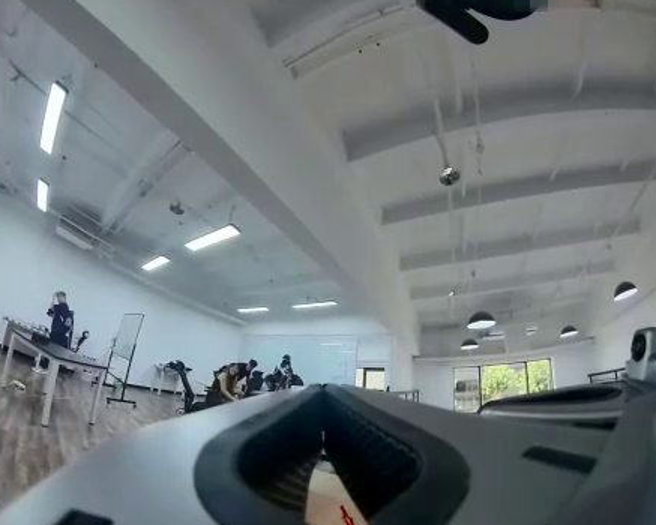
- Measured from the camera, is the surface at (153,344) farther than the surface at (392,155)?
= Yes
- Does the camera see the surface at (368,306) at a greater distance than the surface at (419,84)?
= Yes
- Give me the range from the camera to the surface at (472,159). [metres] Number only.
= 2.58
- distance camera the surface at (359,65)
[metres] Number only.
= 1.78
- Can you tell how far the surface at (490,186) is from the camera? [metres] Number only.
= 2.95
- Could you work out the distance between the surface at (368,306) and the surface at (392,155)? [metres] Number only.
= 2.04
